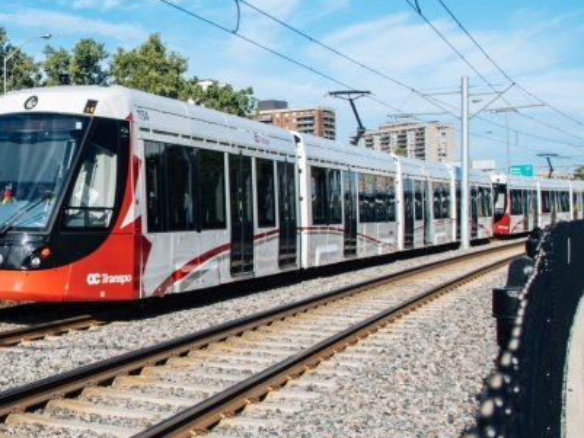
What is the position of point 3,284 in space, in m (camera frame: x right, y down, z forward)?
(-3.86, 0.88, 11.17)

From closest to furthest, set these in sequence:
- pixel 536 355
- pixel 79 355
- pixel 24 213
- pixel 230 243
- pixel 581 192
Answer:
1. pixel 536 355
2. pixel 79 355
3. pixel 24 213
4. pixel 230 243
5. pixel 581 192

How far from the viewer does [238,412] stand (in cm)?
700

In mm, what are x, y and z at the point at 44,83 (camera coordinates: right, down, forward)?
(-15666, -8586, 52942)

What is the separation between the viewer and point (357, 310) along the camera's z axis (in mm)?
14186

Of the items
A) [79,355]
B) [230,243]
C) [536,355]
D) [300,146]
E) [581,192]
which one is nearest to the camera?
[536,355]

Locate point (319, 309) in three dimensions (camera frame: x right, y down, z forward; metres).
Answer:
(0.45, 1.49, 14.12)

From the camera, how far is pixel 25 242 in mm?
11034

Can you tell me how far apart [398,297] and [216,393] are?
929cm

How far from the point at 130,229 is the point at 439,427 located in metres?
6.49

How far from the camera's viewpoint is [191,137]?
45.5 ft

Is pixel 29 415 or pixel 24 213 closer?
pixel 29 415

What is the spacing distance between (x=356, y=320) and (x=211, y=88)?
42219 mm

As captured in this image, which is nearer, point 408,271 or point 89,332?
point 89,332

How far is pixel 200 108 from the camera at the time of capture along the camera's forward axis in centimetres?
1465

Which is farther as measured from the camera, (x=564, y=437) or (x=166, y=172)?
(x=166, y=172)

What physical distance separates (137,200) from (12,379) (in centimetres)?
446

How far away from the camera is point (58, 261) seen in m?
11.1

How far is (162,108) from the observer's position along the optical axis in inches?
518

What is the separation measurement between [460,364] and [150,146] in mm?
5745

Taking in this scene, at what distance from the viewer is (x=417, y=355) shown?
995cm

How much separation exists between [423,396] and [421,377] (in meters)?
0.89

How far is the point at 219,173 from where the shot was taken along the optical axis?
48.1 ft
